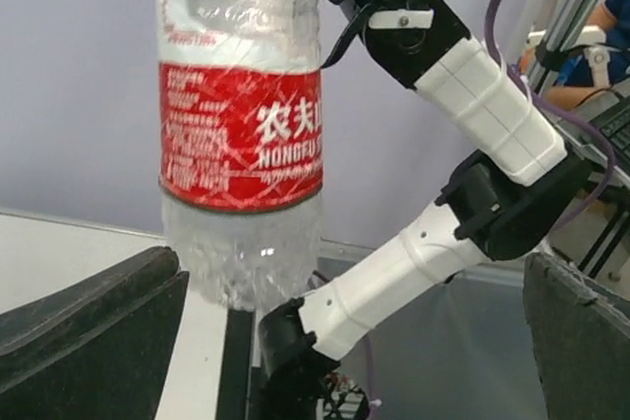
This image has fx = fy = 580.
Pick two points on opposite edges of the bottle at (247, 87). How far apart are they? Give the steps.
Real span ≈ 5.3 cm
Endpoints: (161, 90), (319, 85)
Span in pixels = √((319 - 161)² + (90 - 85)²) = 158 px
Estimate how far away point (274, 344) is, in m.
0.604
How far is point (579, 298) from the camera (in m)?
0.109
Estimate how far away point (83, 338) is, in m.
0.098
